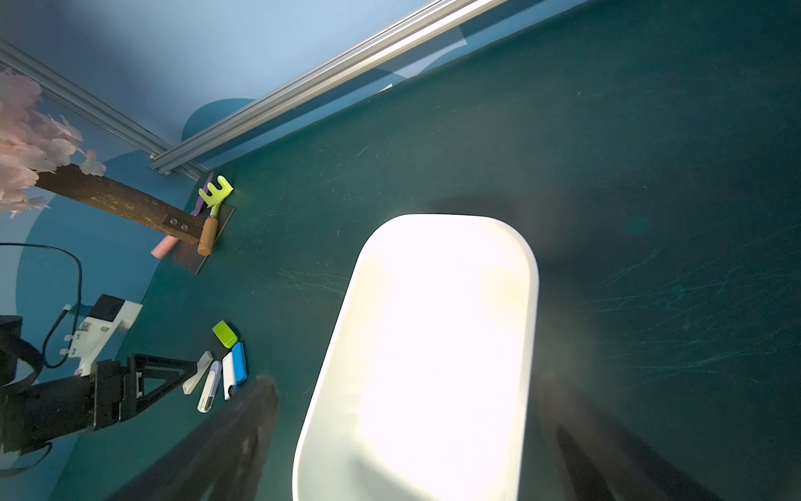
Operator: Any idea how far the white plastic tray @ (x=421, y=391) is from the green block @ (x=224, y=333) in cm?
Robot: 33.1
